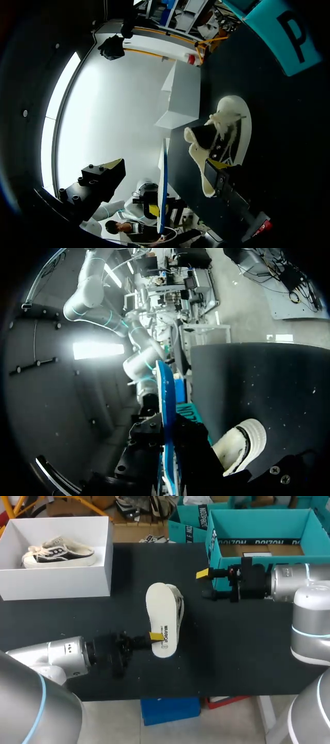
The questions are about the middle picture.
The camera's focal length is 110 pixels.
Q1. Work out how far the insole @ 166,413 is from the camera's viewpoint. [m] Number only.
A1. 0.09

Q2. Work out how far the spot at 120,394 is from the camera's viewpoint. [m] Number only.
A2. 4.17

Q3. Work out how far the spot at 207,404 is from the camera's viewpoint. [m] Number only.
A3. 0.45

Q4. Work out how far the spot at 219,302 is from the camera's viewpoint. [m] Number only.
A4. 1.27

Q5. Work out how far the spot at 88,327 is from the camera's viewpoint. [m] Number only.
A5. 2.10

Q6. Work out how far the spot at 166,330 is from the camera's viewpoint. [m] Number only.
A6. 4.29

